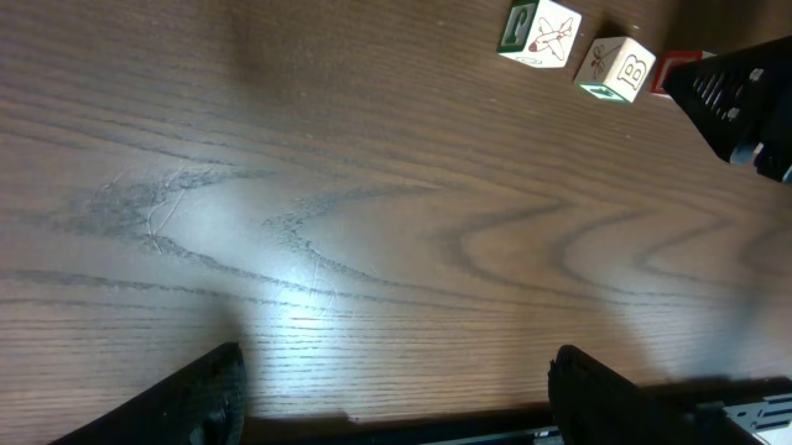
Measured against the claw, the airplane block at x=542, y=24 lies right.
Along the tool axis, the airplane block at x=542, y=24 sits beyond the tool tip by 177 mm.
